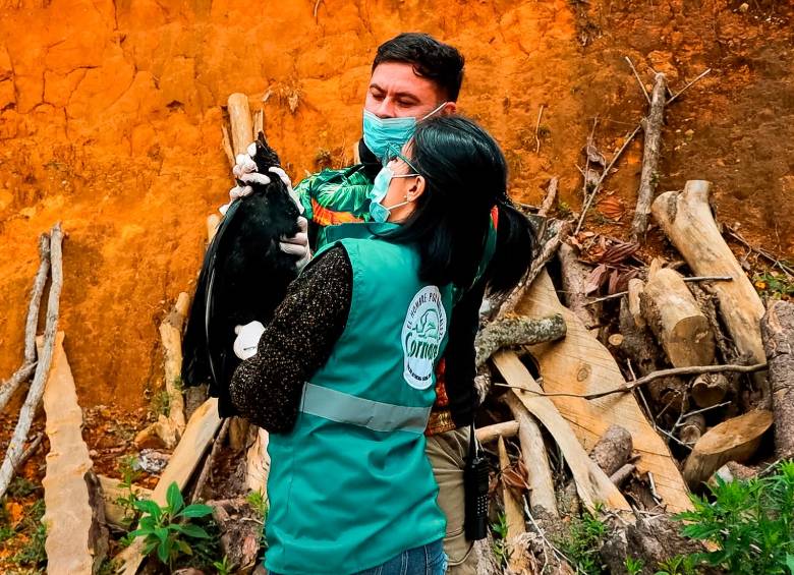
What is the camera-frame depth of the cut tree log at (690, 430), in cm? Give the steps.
Opposite edges: (703, 415), (681, 442)
True size parallel to the image plane ≈ 19.9 cm
Size in the image = sqrt((703 - 681)^2 + (442 - 415)^2) = 35 px
Focal length ≈ 750 px
Depth = focal length * true size / size in the image = 750 * 19.9 / 35 = 426.4 cm
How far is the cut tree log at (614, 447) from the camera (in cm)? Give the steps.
Opposite edges: (630, 432), (598, 465)
True size parallel to the image plane ≈ 25.2 cm
Size in the image = sqrt((630 - 598)^2 + (465 - 432)^2) = 46 px
Depth = focal length * true size / size in the image = 750 * 25.2 / 46 = 410.9 cm
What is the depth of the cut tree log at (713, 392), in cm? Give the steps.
Opposite edges: (690, 389), (730, 389)
True size parallel to the image plane ≈ 22.6 cm
Size in the image = 730 - 690 = 40 px
Depth = focal length * true size / size in the image = 750 * 22.6 / 40 = 423.8 cm
